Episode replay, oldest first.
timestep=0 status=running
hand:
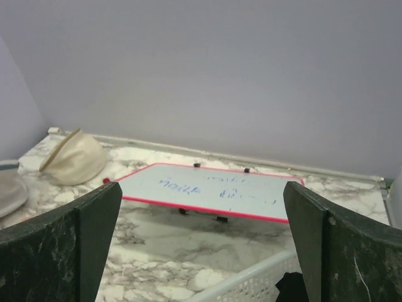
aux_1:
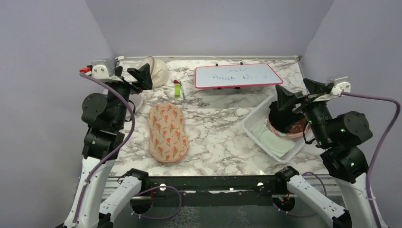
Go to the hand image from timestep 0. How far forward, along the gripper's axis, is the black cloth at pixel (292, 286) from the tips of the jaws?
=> 3.7 cm
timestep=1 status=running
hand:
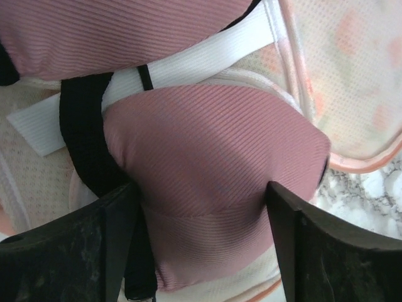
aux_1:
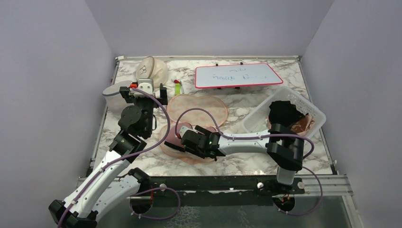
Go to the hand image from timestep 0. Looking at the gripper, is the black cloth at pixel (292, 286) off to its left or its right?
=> right
